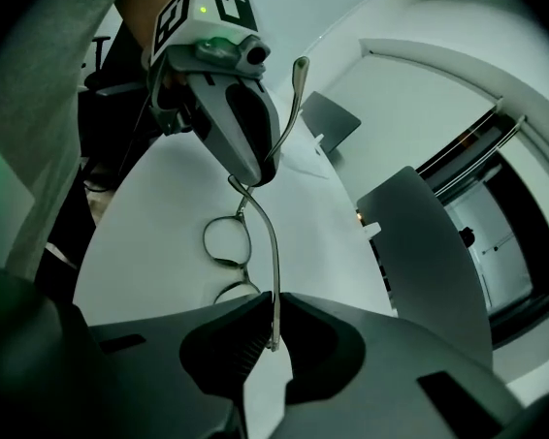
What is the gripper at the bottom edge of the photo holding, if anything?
A temple arm of a pair of glasses

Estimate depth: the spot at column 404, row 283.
Approximately 32.2 cm

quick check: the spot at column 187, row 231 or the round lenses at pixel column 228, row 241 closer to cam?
The spot at column 187, row 231

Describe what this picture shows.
A wide-angle view shows two grippers, one of them handheld, handling a pair of eyeglasses above a white table, with grey panels and a window in the background.

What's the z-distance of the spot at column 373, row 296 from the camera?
Approximately 31.0 cm

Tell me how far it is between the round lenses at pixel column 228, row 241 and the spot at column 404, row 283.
Approximately 48.6 cm

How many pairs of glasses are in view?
One

